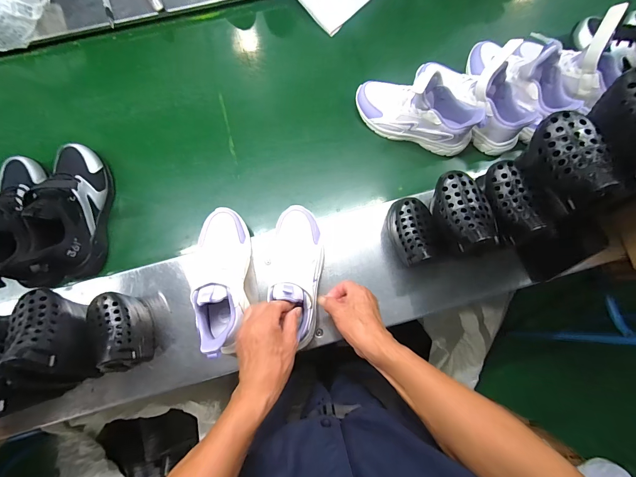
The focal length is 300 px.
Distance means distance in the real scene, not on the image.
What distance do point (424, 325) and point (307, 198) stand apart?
727mm

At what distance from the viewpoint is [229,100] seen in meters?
0.66

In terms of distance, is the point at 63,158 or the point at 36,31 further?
the point at 36,31

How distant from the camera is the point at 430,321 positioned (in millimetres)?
1066

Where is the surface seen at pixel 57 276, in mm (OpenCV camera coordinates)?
(-498, 72, 566)

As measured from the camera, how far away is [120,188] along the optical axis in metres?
0.63

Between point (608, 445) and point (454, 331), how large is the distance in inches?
35.68

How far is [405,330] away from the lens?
3.499ft

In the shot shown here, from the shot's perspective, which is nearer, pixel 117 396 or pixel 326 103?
pixel 117 396

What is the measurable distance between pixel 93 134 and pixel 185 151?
0.688ft

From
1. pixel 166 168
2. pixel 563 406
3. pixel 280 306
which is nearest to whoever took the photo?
pixel 280 306

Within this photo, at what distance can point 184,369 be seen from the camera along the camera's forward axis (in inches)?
21.81

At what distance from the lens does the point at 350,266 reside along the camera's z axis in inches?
23.00

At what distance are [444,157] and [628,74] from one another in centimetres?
28.8

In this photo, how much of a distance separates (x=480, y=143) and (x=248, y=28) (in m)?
0.59

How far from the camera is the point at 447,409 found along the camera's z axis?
332mm

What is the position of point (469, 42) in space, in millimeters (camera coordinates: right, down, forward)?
(364, -471, 711)

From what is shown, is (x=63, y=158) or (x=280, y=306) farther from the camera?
(x=63, y=158)

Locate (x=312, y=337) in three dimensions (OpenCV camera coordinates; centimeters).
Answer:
(-1.0, 17.7, 53.0)

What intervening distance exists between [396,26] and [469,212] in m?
0.55

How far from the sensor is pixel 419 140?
638mm

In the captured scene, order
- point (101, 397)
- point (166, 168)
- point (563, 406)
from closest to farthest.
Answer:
1. point (101, 397)
2. point (166, 168)
3. point (563, 406)

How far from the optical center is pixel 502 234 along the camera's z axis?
1.517 ft
